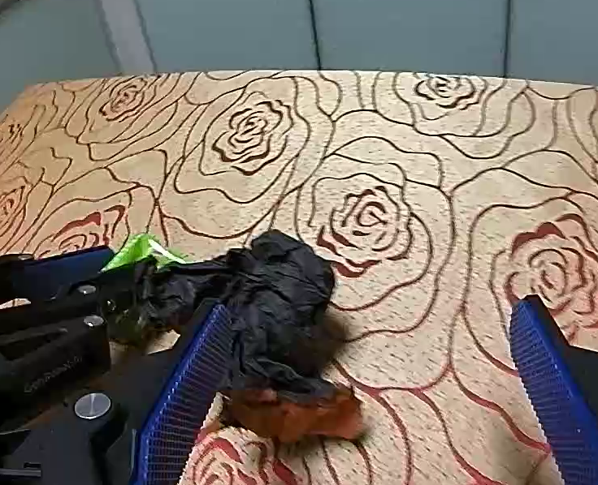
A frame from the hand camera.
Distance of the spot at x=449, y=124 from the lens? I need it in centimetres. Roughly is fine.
30 cm.

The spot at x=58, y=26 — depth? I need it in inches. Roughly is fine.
31 in.

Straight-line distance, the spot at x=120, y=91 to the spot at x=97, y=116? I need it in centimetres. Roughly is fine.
3 cm.

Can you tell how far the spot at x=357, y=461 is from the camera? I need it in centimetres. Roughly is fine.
17 cm.

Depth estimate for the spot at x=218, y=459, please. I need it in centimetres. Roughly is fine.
18 cm.

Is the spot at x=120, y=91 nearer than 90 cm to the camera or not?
Yes.

